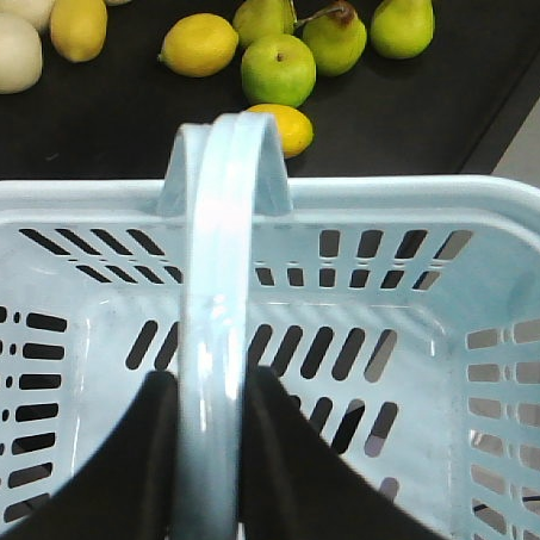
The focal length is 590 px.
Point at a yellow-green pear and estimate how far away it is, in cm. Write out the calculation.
Pixel: (402, 30)
Edge pixels: (370, 29), (433, 29)
Size in the image = 433 - 370 = 63 px
Physical size ~ 6.7 cm
Depth = focal length * physical size / size in the image = 590 * 6.7 / 63 = 62.7 cm
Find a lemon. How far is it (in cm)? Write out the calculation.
Pixel: (200, 44)
Edge pixels: (166, 35), (232, 55)
Size in the image = sqrt((232 - 166)**2 + (55 - 35)**2) = 69 px
Physical size ~ 7.4 cm
Depth = focal length * physical size / size in the image = 590 * 7.4 / 69 = 63.3 cm
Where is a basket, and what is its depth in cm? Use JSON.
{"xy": [422, 310], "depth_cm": 32.5}
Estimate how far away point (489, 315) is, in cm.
26.2
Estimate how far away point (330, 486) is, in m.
0.077
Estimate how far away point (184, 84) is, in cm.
67.1
